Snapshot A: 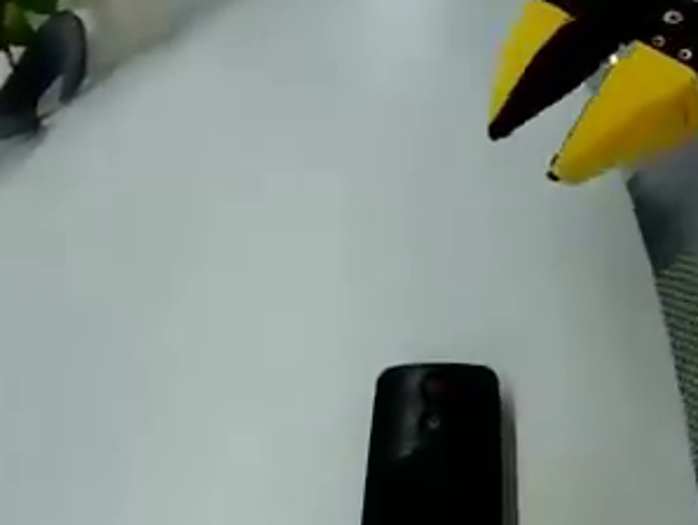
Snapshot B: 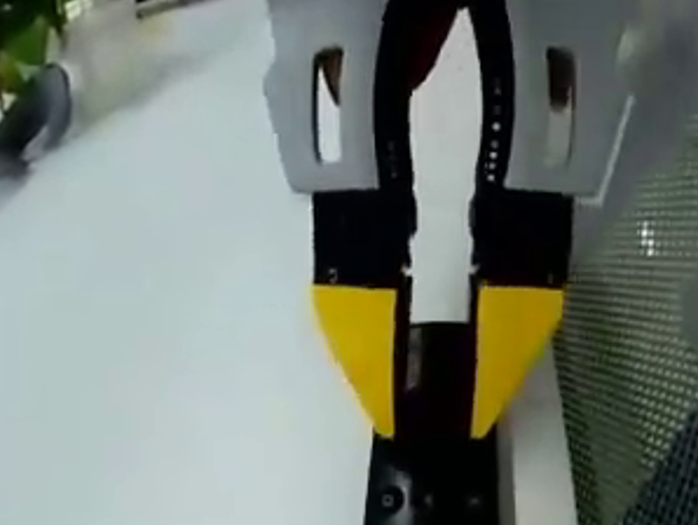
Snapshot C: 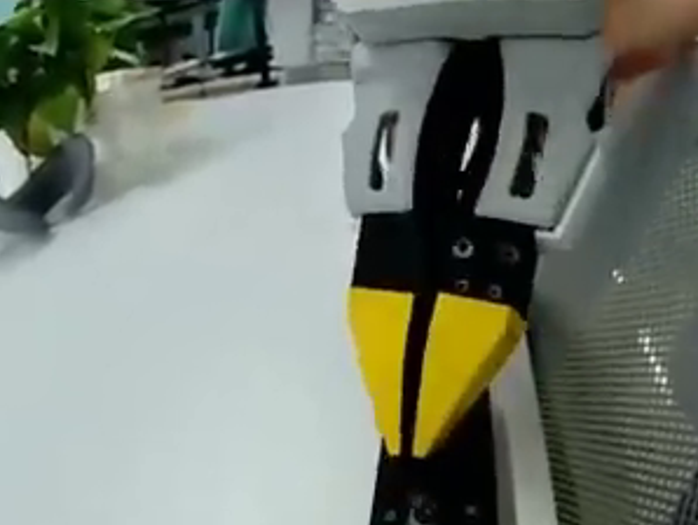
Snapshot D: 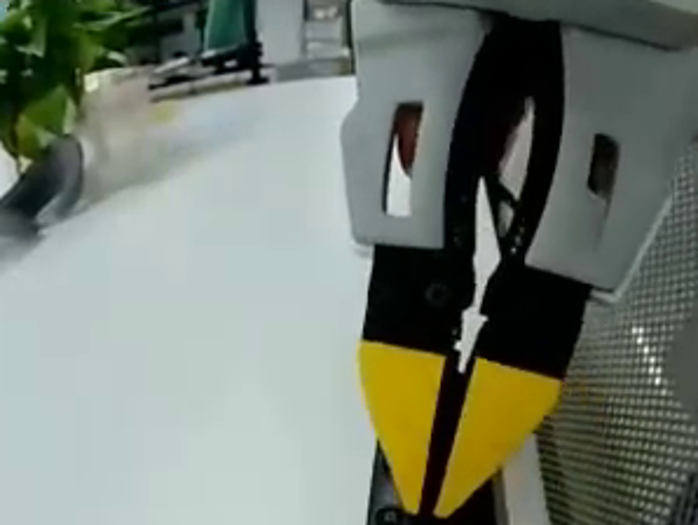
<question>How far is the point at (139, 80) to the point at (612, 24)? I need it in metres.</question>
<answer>0.577</answer>
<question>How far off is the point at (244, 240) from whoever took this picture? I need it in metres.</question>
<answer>0.350</answer>
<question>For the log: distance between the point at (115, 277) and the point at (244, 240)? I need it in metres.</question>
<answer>0.097</answer>
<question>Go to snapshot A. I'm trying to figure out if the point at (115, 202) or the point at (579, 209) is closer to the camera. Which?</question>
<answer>point at (579, 209)</answer>
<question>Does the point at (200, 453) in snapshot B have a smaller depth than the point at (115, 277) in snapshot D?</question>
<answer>Yes.</answer>
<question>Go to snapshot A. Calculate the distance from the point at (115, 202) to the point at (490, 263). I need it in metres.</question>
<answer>0.211</answer>
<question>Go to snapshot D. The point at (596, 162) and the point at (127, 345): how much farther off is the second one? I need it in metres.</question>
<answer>0.148</answer>
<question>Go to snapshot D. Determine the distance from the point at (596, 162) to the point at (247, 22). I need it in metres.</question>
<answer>1.769</answer>
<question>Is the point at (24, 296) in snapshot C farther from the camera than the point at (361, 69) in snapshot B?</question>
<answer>Yes.</answer>
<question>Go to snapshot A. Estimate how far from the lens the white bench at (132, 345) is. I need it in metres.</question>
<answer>0.192</answer>
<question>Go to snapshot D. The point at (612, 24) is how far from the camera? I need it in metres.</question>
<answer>0.085</answer>
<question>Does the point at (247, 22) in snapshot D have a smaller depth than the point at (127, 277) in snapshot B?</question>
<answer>No.</answer>
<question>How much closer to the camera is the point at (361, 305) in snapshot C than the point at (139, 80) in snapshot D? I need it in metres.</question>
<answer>0.396</answer>
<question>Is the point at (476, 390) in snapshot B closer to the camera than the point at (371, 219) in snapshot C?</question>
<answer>Yes.</answer>
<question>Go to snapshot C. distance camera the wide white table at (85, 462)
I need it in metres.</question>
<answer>0.177</answer>
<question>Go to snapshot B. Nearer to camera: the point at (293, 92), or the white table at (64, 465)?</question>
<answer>point at (293, 92)</answer>
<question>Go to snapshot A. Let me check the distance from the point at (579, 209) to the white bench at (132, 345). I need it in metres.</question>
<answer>0.199</answer>
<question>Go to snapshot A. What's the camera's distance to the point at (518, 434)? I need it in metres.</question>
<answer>0.139</answer>
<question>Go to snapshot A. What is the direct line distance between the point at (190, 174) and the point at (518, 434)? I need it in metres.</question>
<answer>0.217</answer>
